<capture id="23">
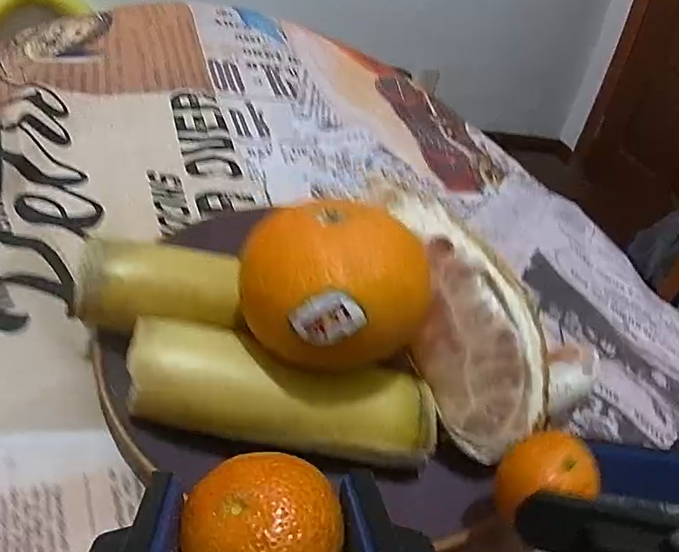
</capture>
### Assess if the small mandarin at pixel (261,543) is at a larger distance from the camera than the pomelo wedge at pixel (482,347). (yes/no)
no

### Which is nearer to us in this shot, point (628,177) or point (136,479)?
Point (136,479), I think.

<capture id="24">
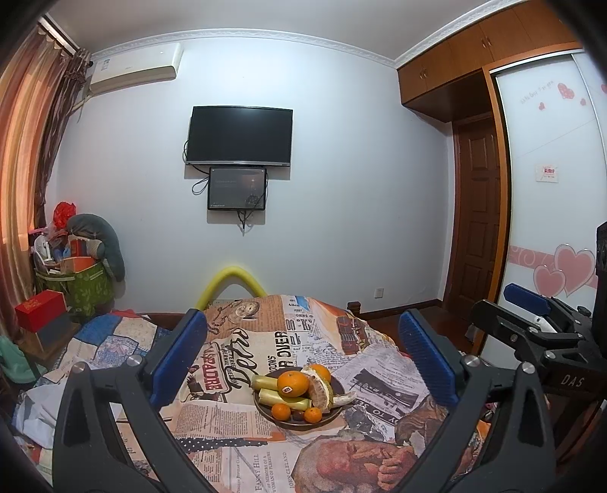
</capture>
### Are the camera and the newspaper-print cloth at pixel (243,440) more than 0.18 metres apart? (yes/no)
yes

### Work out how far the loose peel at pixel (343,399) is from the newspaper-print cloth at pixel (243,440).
Close to 0.213 metres.

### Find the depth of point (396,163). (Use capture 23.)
Around 0.421 metres.

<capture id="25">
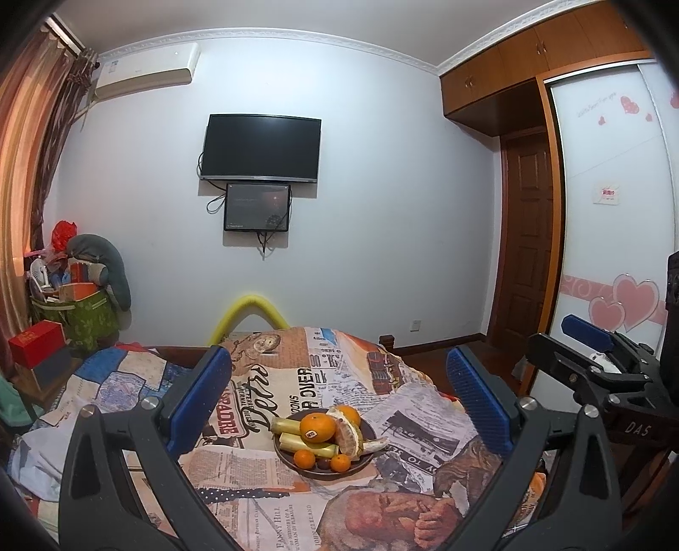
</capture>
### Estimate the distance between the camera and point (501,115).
It's roughly 1.498 metres from the lens.

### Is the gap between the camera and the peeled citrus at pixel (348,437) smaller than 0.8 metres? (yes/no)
yes

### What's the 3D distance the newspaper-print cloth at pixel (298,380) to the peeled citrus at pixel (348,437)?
0.305 metres or so.

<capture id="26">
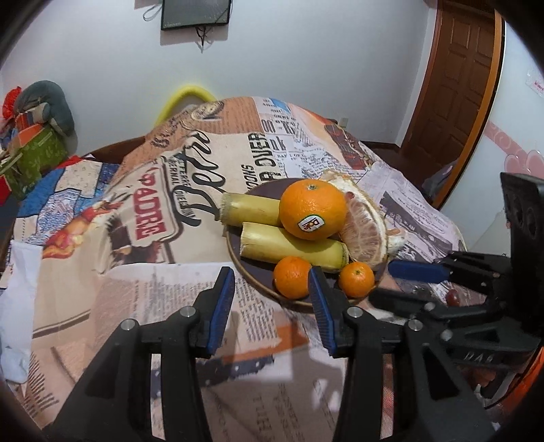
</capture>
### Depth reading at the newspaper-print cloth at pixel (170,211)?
About 0.254 metres.

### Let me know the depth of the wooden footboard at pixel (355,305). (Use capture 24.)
I'd say 1.204 metres.

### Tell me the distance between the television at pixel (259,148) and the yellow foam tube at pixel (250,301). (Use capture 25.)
About 0.954 metres apart.

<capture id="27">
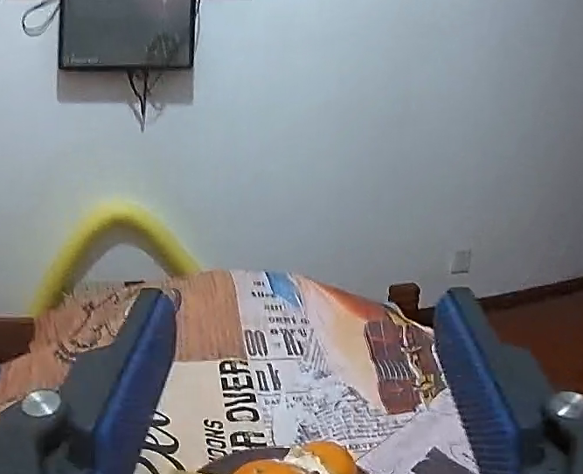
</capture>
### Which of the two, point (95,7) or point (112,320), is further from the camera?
Point (95,7).

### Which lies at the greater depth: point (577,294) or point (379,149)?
Point (577,294), by depth.

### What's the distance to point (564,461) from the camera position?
Maybe 0.079 metres.

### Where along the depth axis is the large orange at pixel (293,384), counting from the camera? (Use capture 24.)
It's 0.385 metres away.

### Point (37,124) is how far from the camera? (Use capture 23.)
Approximately 0.331 metres.

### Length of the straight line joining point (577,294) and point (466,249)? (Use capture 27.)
Roughly 0.751 metres.

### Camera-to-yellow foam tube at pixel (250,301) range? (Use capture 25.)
1.573 metres or so.

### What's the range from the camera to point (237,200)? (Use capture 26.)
Roughly 0.210 metres from the viewpoint.

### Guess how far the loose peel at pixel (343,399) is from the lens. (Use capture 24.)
0.388 metres.

